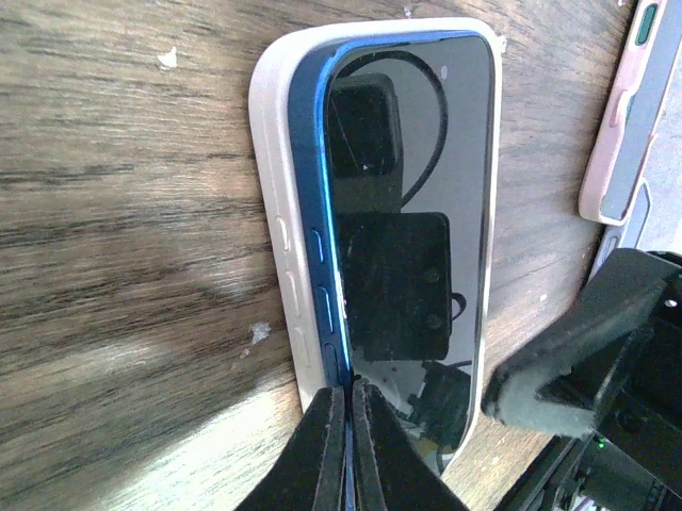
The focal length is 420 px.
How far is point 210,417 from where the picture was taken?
9.2 cm

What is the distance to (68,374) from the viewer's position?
68 mm

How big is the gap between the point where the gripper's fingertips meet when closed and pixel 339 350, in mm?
17

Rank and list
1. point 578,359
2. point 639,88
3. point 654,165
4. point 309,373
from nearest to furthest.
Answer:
1. point 309,373
2. point 578,359
3. point 639,88
4. point 654,165

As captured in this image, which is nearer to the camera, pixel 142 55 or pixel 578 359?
pixel 142 55

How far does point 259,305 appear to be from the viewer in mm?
93

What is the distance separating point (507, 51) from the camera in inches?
5.43

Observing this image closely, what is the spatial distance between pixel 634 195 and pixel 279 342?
0.27 metres

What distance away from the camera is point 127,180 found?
0.07 m

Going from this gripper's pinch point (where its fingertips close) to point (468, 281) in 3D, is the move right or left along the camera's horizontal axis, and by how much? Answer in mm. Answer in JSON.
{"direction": "right", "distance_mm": 37}

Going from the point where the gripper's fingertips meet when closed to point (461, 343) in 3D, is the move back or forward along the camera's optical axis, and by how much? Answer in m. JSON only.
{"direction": "forward", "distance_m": 0.042}

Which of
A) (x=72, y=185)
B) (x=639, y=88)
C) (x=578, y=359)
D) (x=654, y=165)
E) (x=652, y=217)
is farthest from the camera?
(x=652, y=217)

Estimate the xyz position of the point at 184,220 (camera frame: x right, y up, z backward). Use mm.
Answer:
(-29, 7, -76)

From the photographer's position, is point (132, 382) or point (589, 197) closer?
point (132, 382)

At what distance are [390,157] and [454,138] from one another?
0.085ft

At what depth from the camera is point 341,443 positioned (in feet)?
0.23

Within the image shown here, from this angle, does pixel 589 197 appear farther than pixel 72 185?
Yes

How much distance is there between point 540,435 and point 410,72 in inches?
12.97

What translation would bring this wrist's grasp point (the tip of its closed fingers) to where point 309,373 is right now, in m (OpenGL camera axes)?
(-0.009, 0.008, -0.003)

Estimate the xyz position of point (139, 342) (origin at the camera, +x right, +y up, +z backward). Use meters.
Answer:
(-0.038, -0.015, -0.076)

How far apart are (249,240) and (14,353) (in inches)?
1.69

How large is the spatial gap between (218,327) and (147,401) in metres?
0.02

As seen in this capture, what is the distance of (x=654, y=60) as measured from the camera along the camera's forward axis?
0.709ft

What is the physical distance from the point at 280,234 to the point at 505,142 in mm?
107

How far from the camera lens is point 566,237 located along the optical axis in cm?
23.4

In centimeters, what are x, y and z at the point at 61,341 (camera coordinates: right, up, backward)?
(-4.6, -1.3, -6.6)

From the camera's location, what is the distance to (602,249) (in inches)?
11.02
